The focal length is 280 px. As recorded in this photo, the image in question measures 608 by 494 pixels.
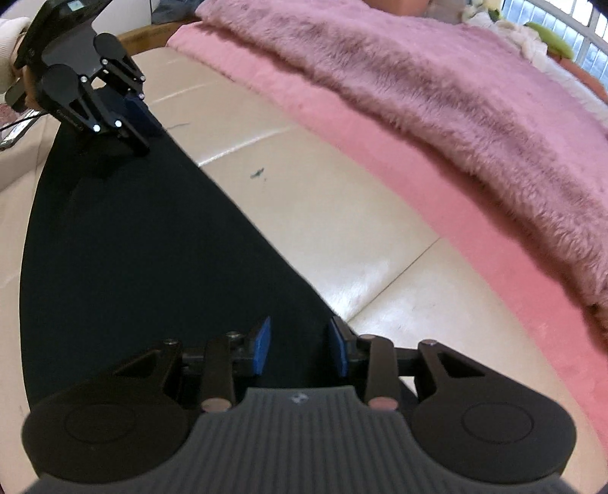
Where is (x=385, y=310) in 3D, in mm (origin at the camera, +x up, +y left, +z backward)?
(-36, -56, -187)

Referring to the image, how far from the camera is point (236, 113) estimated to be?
313 millimetres

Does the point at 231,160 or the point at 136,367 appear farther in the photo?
the point at 231,160

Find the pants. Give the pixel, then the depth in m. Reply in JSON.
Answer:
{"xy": [132, 247], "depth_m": 0.160}

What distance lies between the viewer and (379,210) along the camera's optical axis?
0.240 m

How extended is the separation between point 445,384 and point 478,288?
0.601 ft

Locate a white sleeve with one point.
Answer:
(9, 31)

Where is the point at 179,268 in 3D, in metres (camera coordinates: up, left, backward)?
(-0.007, 0.074, -0.159)

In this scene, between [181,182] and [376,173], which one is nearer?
[181,182]

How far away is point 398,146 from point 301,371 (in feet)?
0.826

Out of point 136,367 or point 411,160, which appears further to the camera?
point 411,160

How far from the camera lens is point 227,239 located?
0.632 ft

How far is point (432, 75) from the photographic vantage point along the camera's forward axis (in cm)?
24.1

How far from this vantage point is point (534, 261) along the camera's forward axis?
0.217 metres

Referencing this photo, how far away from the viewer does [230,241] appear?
0.192 metres

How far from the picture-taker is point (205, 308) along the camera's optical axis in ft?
0.481

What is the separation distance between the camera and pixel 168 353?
8.0cm

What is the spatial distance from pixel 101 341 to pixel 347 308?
154mm

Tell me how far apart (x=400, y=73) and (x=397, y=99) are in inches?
1.37

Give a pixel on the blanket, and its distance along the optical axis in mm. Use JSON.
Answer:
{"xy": [437, 76], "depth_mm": 237}
